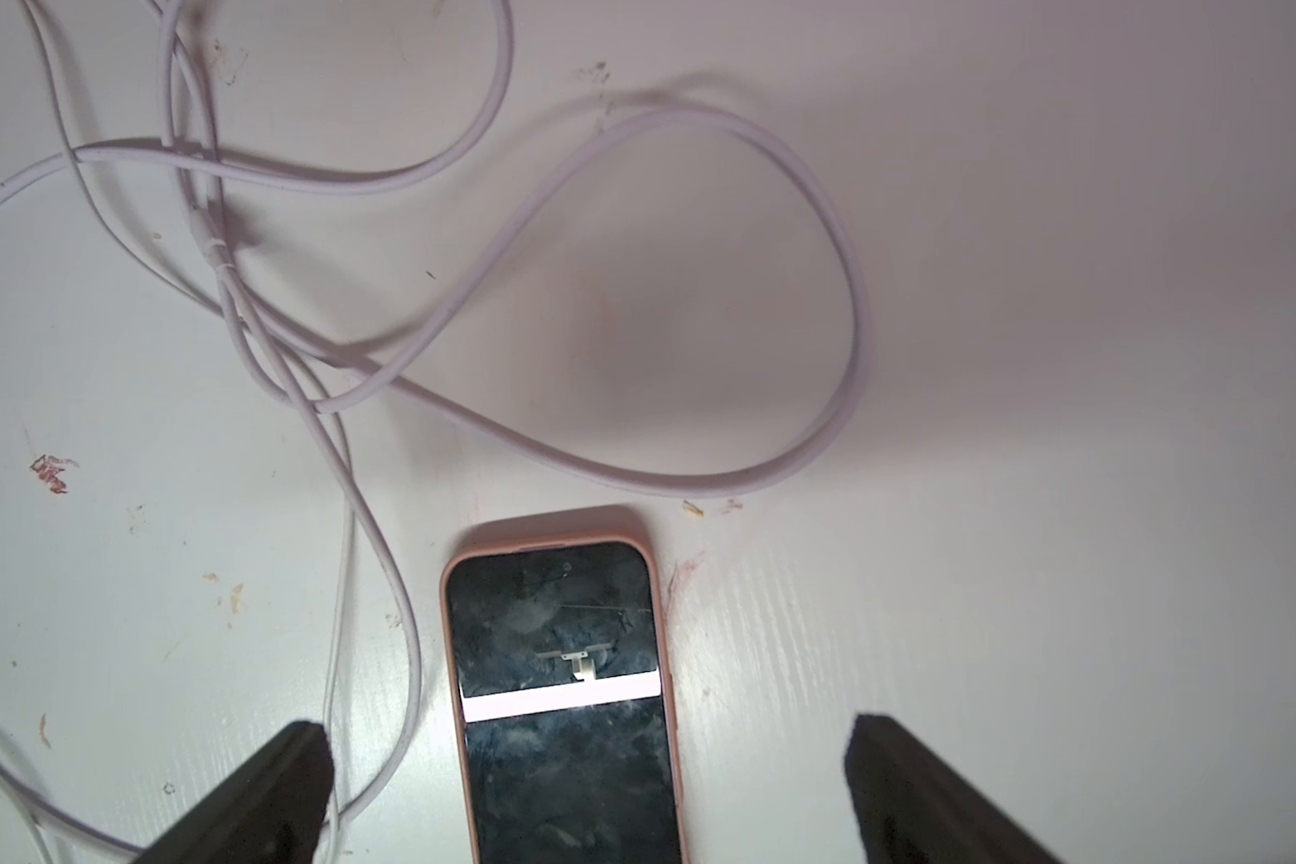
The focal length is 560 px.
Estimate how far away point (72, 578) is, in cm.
20.7
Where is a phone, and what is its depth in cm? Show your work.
Location: (549, 608)
Endpoints: (461, 756), (673, 734)
Size in pixels = sqrt((673 - 461)**2 + (756 - 734)**2) = 213 px
Real size ~ 7.4 cm
Depth = focal length * real size / size in pixels = 560 * 7.4 / 213 = 19.5 cm
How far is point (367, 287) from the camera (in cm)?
19.6
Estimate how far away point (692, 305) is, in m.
0.190
